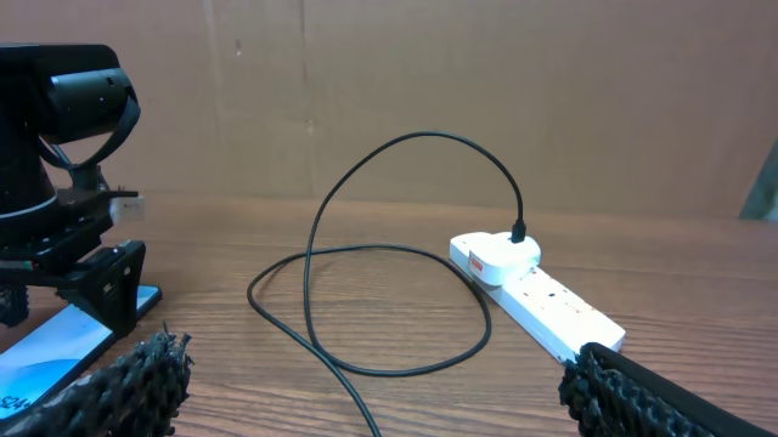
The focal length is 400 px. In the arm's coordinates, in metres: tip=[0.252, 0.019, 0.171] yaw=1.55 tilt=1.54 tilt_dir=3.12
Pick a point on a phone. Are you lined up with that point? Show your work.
Phone: pixel (61, 350)
Where the gripper would land if lowered straight down: below the image
Offset right in the image ~ -0.271 m
Offset up in the image ~ 0.173 m
Image right, in the arm's axes = (cos(yaw), sin(yaw)) = (cos(1.55), sin(1.55)) = (0.021, 1.000)
Image up, in the arm's axes = (-sin(yaw), cos(yaw)) = (-1.000, 0.021)
Move = offset right * image right + offset up * image up = -0.271 * (0.021, 1.000) + 0.173 * (-1.000, 0.021) = (-0.179, -0.267) m
New position = tip + move = (0.252, 0.019) + (-0.179, -0.267) = (0.073, -0.248) m
Distance to move = sqrt((-0.179)**2 + (-0.267)**2) = 0.321 m
Lined up (within 0.02 m)? 0.321 >= 0.02, so no
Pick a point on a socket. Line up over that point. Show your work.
Socket: pixel (548, 301)
Where the gripper would land if lowered straight down: below the image
Offset right in the image ~ 0.153 m
Offset up in the image ~ 0.222 m
Image right, in the arm's axes = (cos(yaw), sin(yaw)) = (cos(1.55), sin(1.55)) = (0.021, 1.000)
Image up, in the arm's axes = (-sin(yaw), cos(yaw)) = (-1.000, 0.021)
Move = offset right * image right + offset up * image up = 0.153 * (0.021, 1.000) + 0.222 * (-1.000, 0.021) = (-0.219, 0.158) m
New position = tip + move = (0.252, 0.019) + (-0.219, 0.158) = (0.033, 0.177) m
Distance to move = sqrt((-0.219)**2 + 0.158**2) = 0.270 m
Already lined up (within 0.02 m)? 0.270 >= 0.02, so no
